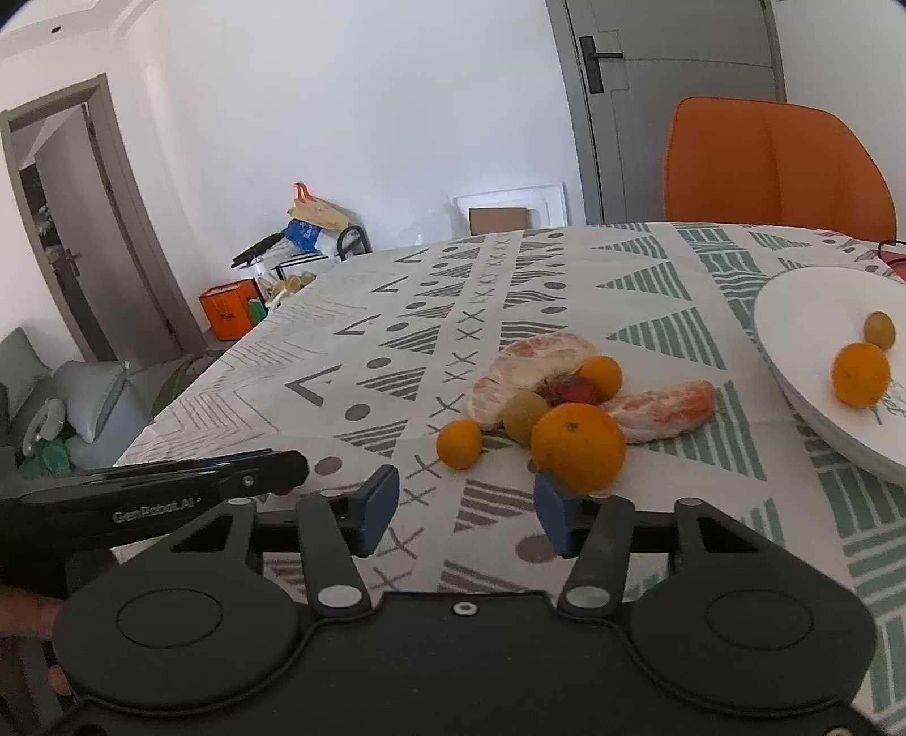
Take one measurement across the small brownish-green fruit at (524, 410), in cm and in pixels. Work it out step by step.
Real size ≈ 2.5 cm
Edge pixels: (509, 435), (535, 393)
Size in the image = √((535 - 509)² + (435 - 393)²) = 49 px
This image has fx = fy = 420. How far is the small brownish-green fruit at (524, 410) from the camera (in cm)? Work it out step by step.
Depth = focal length · real size / size in the image = 420 · 2.5 / 49 = 21.4 cm
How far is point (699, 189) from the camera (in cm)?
54.6
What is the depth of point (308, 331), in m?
0.398
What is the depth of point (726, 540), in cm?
7.0
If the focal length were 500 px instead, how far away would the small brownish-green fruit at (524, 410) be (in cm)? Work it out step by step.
Depth = focal length · real size / size in the image = 500 · 2.5 / 49 = 25.5 cm
